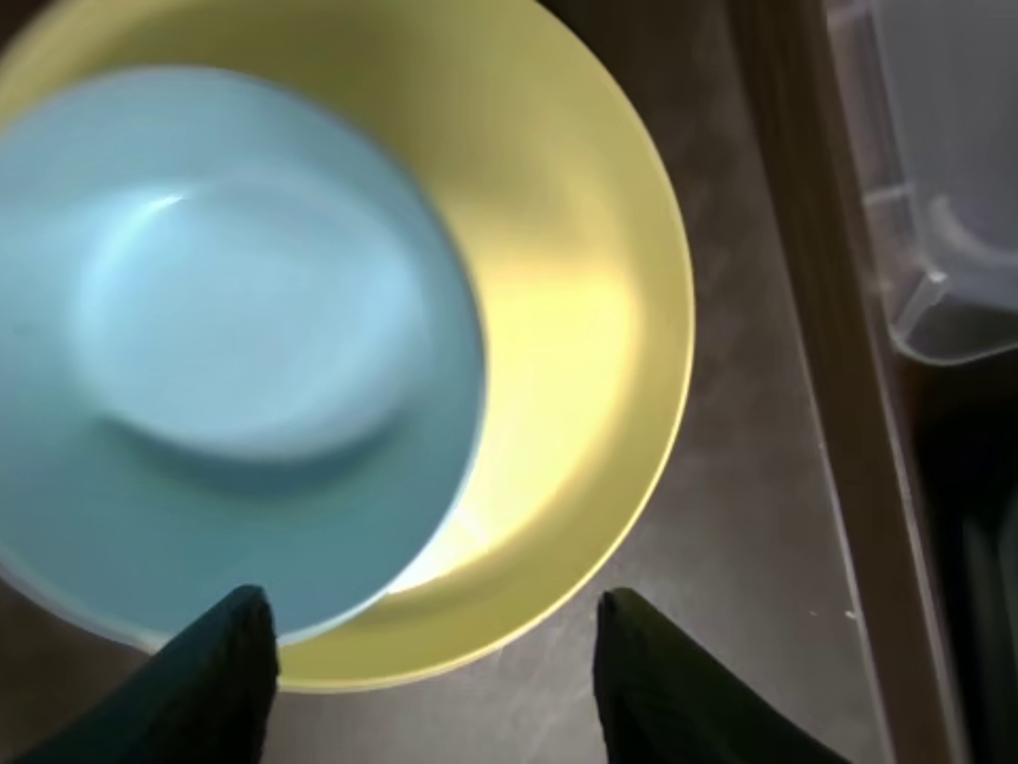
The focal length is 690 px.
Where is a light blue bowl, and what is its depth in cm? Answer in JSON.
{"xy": [191, 361], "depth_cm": 17.8}
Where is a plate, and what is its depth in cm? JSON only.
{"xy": [465, 77], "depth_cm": 16.9}
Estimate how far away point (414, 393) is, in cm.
17.3
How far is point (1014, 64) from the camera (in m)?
0.169
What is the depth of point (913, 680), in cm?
19.8
